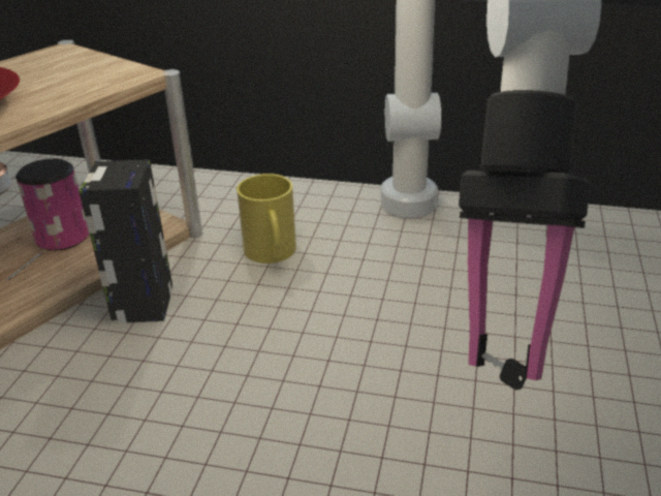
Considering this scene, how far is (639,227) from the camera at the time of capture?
104.2 centimetres

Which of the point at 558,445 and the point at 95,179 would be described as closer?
the point at 558,445

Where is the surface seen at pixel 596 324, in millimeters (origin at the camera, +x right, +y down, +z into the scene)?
(327, 95, 858)

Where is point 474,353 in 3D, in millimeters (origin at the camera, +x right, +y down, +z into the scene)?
(123, 90, 598)

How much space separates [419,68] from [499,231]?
26.7cm

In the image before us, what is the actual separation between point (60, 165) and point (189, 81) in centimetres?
62.4

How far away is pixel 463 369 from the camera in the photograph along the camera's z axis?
31.49 inches

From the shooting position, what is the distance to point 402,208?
3.501 ft

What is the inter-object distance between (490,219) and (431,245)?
43.1 centimetres

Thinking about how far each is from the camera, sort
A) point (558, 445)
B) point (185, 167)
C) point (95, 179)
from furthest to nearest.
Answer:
point (185, 167)
point (95, 179)
point (558, 445)

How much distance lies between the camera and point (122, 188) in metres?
0.783

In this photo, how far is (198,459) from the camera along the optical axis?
2.311 feet

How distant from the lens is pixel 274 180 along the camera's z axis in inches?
39.21

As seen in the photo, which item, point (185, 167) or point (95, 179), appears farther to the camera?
point (185, 167)

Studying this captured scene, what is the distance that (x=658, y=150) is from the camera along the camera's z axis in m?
1.381

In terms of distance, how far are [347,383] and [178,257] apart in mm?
349

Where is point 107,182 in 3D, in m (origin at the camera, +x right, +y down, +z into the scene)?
(-0.248, -0.073, 0.796)

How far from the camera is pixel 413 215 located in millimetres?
1072

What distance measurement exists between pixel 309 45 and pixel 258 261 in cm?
61.9

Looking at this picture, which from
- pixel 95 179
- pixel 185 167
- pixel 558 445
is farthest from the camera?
pixel 185 167

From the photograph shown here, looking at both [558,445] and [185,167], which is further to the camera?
[185,167]

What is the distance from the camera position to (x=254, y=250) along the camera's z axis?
98.1cm

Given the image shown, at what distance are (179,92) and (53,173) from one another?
202 millimetres
